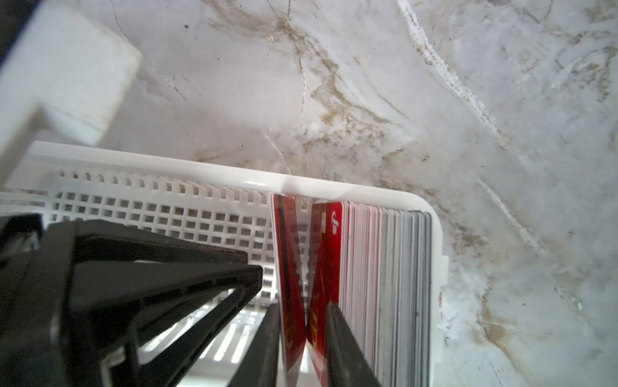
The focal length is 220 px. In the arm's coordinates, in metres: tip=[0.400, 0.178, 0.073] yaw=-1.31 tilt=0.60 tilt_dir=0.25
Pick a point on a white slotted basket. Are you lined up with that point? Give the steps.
White slotted basket: at (198, 202)
Where the gripper would land if it went straight down: (305, 309)
Error right in the image: about -0.076 m
Error up in the image: about 0.050 m
Image right, in the arm's axes = (cos(yaw), sin(yaw)) = (cos(-1.31), sin(-1.31)) = (0.258, -0.966)
Image up, in the arm's axes = (-sin(yaw), cos(yaw)) = (0.966, 0.258)
Move = error right * image right + error up * image up = -0.076 * (0.258, -0.966) + 0.050 * (0.966, 0.258) = (0.029, 0.086) m
Goal = tip + move = (0.400, 0.178) + (0.029, 0.086) = (0.429, 0.264) m
Length of the move = sqrt(0.029^2 + 0.086^2) = 0.091 m
Lined up (within 0.02 m)? 0.091 >= 0.02, so no
